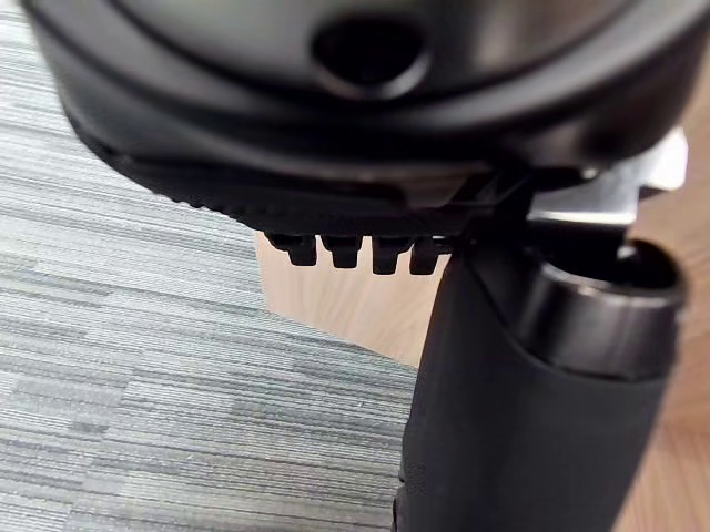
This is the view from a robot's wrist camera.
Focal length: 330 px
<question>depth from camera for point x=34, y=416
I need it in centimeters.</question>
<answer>44.0 centimeters</answer>
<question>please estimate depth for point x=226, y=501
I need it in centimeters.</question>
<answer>43.3 centimeters</answer>
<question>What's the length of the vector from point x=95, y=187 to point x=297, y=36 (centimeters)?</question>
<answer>79.1 centimeters</answer>
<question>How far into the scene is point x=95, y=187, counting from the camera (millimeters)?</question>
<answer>625 millimeters</answer>
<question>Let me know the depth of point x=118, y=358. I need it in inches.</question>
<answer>19.4 inches</answer>
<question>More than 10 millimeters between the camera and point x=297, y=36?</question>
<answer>yes</answer>
